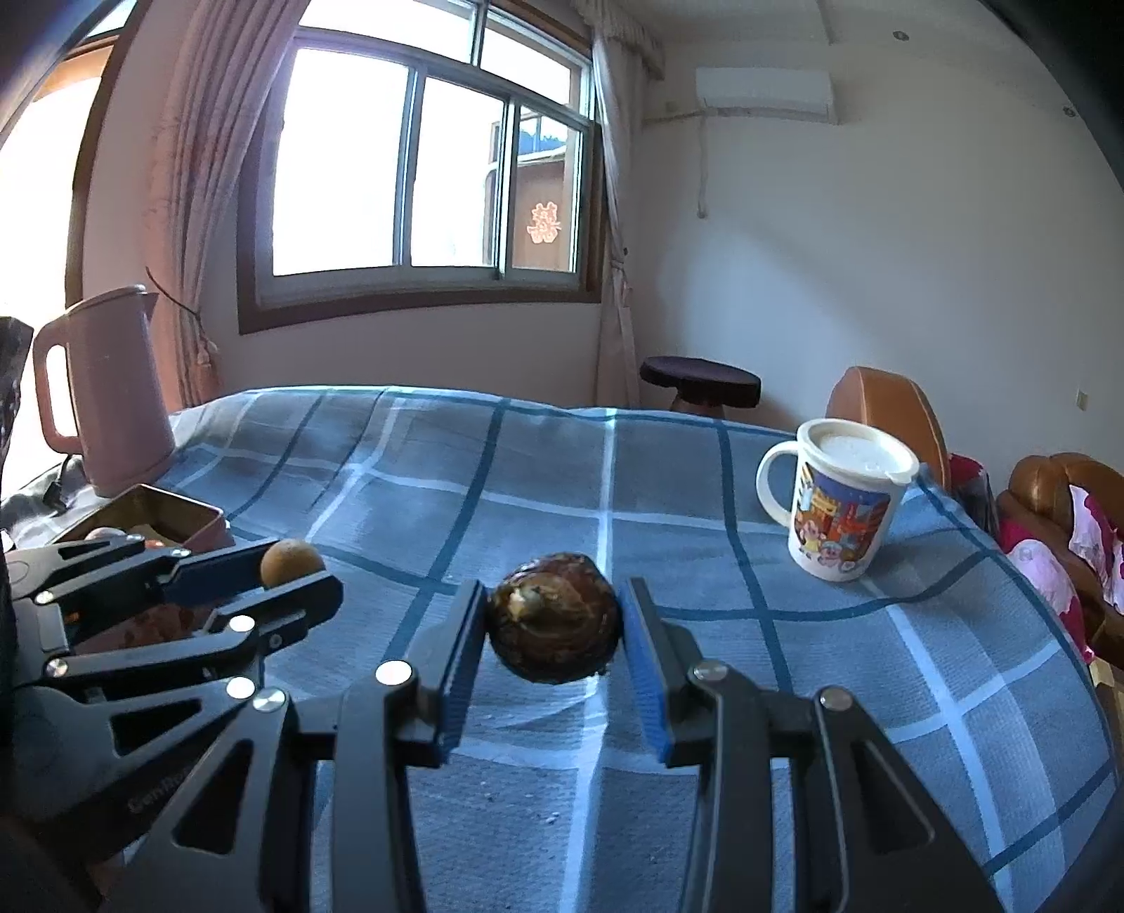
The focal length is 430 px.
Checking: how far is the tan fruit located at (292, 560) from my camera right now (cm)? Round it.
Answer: ~13 centimeters.
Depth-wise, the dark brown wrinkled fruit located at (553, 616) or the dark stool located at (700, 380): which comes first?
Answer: The dark brown wrinkled fruit.
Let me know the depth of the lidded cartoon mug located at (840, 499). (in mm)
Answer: ~229 millimeters.
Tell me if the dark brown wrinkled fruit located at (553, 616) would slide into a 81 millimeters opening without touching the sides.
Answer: Yes.
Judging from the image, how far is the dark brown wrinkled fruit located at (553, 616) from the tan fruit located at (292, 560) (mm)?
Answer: ~95 millimeters.
